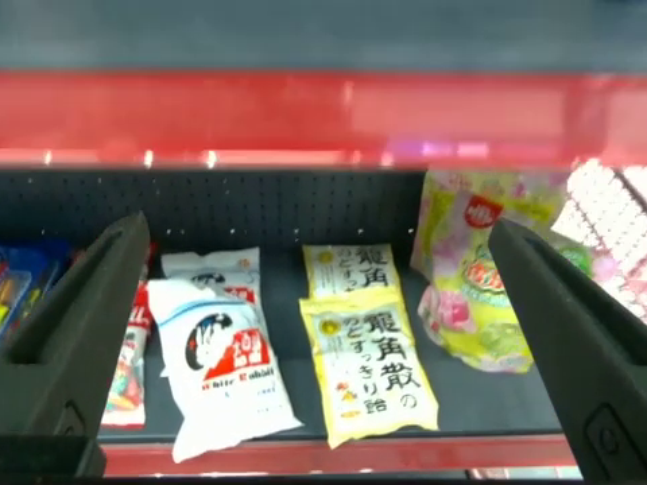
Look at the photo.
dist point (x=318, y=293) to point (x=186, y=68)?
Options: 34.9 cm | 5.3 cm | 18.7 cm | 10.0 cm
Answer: 34.9 cm
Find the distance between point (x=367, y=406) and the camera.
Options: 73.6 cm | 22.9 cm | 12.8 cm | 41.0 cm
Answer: 41.0 cm
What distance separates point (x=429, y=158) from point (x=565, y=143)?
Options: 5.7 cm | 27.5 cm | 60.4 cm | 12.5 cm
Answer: 5.7 cm
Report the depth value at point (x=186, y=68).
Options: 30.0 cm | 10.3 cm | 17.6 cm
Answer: 17.6 cm
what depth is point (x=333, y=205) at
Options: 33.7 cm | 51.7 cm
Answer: 51.7 cm
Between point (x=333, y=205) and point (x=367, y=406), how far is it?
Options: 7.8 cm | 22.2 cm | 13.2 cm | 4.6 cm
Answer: 22.2 cm
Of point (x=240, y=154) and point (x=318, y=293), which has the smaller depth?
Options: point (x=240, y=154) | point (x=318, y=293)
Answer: point (x=240, y=154)
